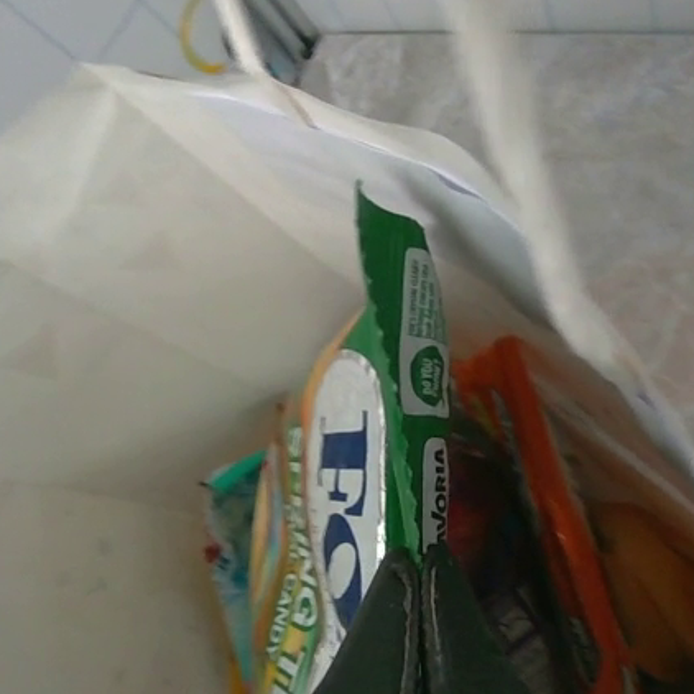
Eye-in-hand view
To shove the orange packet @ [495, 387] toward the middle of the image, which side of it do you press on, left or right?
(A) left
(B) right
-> B
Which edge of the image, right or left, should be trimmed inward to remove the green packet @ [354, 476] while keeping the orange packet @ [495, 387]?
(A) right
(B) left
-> B
